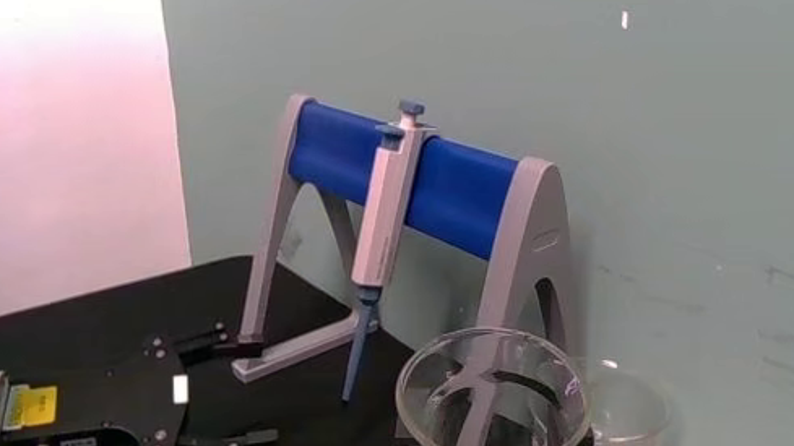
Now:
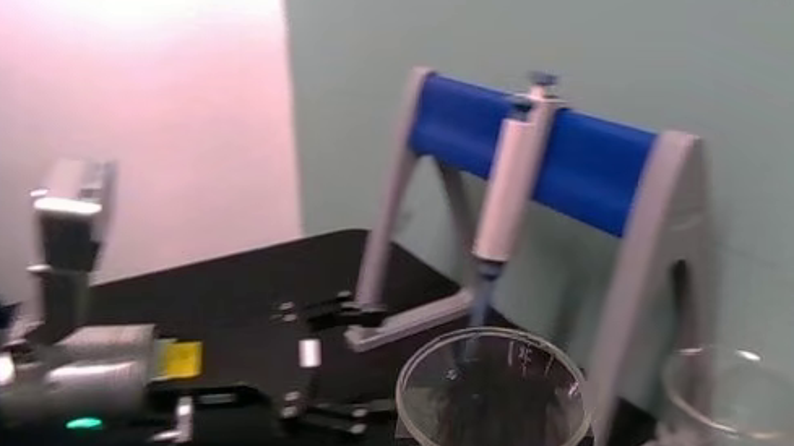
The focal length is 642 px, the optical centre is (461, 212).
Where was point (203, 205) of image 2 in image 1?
[78, 236]
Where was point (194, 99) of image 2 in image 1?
[65, 125]
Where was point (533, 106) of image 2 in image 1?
[404, 135]
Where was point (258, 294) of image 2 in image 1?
[136, 328]
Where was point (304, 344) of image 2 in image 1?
[176, 380]
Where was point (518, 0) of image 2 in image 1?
[395, 30]
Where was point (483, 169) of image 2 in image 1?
[360, 196]
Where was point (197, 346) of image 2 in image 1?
[52, 390]
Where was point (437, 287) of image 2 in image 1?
[326, 313]
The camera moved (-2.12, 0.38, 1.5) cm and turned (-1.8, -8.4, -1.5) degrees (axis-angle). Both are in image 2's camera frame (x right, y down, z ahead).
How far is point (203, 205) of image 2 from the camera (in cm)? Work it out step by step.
In image 1: (78, 236)
Lens distortion: small
Without the rotation = (78, 236) rotated by (1.8, 8.4, 1.5) degrees = (196, 207)
Disparity in x = 196 - 203 = -7 px, too small to triangulate
Estimated depth ≈ 108.0 cm
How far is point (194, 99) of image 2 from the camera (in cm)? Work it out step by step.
In image 1: (65, 125)
Lens distortion: small
Without the rotation = (65, 125) rotated by (1.8, 8.4, 1.5) degrees = (186, 103)
Disparity in x = 186 - 194 = -8 px, too small to triangulate
Estimated depth ≈ 101.4 cm
